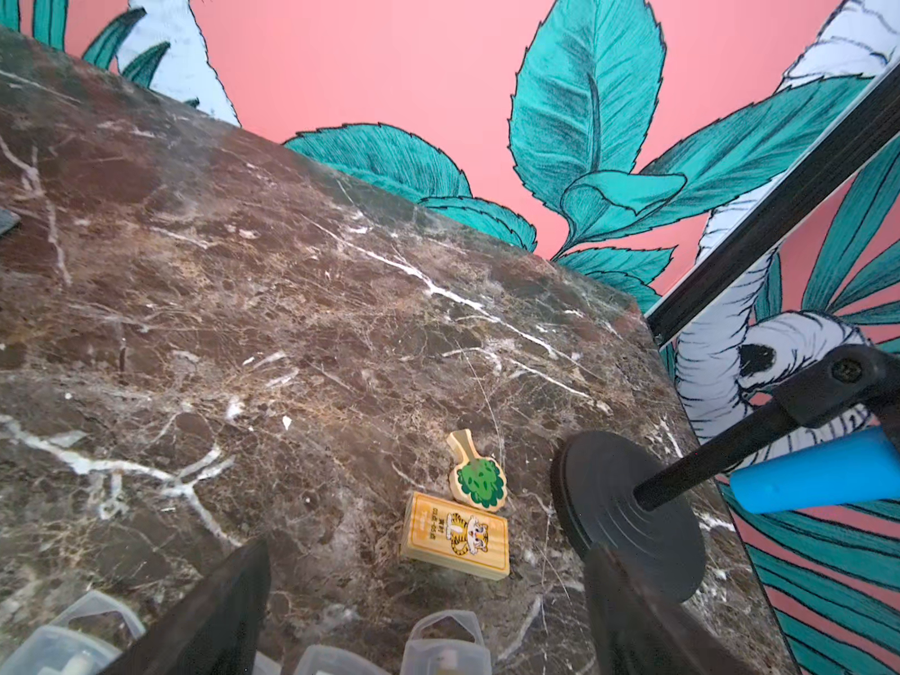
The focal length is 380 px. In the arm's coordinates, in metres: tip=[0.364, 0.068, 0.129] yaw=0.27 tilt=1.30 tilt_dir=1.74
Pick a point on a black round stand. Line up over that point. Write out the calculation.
Black round stand: at (631, 520)
Where the gripper would land: (342, 651)
Offset right in the image ≈ 0.186 m
Offset up in the image ≈ 0.080 m
Image right, in the arm's axes = (cos(yaw), sin(yaw)) = (cos(0.27), sin(0.27)) = (0.964, 0.267)
Image up, in the arm's axes = (-sin(yaw), cos(yaw)) = (-0.267, 0.964)
Move = offset right * image right + offset up * image up = 0.186 * (0.964, 0.267) + 0.080 * (-0.267, 0.964) = (0.158, 0.127) m
New position = tip + move = (0.364, 0.068) + (0.158, 0.127) = (0.522, 0.195) m
Length of the move = sqrt(0.158^2 + 0.127^2) = 0.203 m
Lined up before the move (within 0.02 m)? 0.203 >= 0.02, so no
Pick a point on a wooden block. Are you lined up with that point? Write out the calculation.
Wooden block: at (455, 535)
Where the gripper would land: (342, 651)
Offset right in the image ≈ 0.054 m
Offset up in the image ≈ 0.053 m
Image right, in the arm's axes = (cos(yaw), sin(yaw)) = (cos(0.27), sin(0.27)) = (0.964, 0.267)
Image up, in the arm's axes = (-sin(yaw), cos(yaw)) = (-0.267, 0.964)
Move = offset right * image right + offset up * image up = 0.054 * (0.964, 0.267) + 0.053 * (-0.267, 0.964) = (0.038, 0.066) m
New position = tip + move = (0.364, 0.068) + (0.038, 0.066) = (0.402, 0.134) m
Length of the move = sqrt(0.038^2 + 0.066^2) = 0.076 m
Lined up (within 0.02 m)? 0.076 >= 0.02, so no
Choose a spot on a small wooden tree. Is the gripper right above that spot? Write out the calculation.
Small wooden tree: at (479, 477)
Where the gripper would land: (342, 651)
Offset right in the image ≈ 0.075 m
Offset up in the image ≈ 0.092 m
Image right, in the arm's axes = (cos(yaw), sin(yaw)) = (cos(0.27), sin(0.27)) = (0.964, 0.267)
Image up, in the arm's axes = (-sin(yaw), cos(yaw)) = (-0.267, 0.964)
Move = offset right * image right + offset up * image up = 0.075 * (0.964, 0.267) + 0.092 * (-0.267, 0.964) = (0.048, 0.109) m
New position = tip + move = (0.364, 0.068) + (0.048, 0.109) = (0.412, 0.177) m
Length of the move = sqrt(0.048^2 + 0.109^2) = 0.119 m
Lined up (within 0.02 m)? 0.119 >= 0.02, so no
